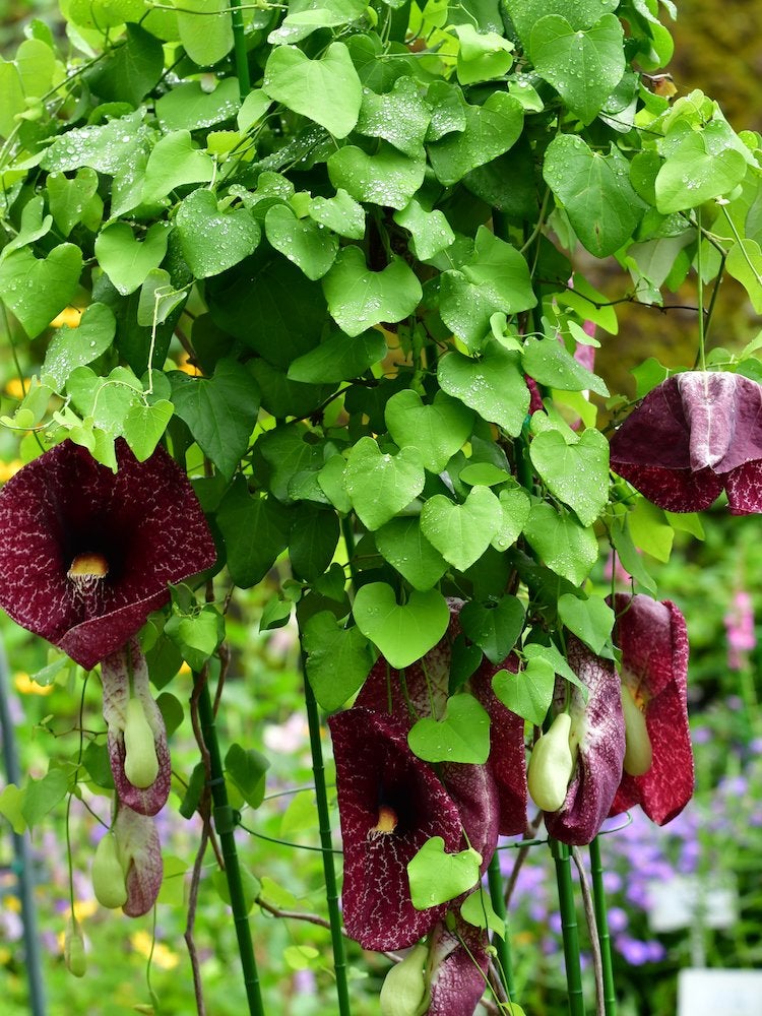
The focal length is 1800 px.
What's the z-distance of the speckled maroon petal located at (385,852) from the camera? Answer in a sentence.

The camera is 1.24m from the speckled maroon petal located at (385,852).

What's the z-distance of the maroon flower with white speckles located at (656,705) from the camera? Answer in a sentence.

The camera is 1.34m from the maroon flower with white speckles located at (656,705).

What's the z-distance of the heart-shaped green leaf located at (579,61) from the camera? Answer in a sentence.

The camera is 1.19m from the heart-shaped green leaf located at (579,61).

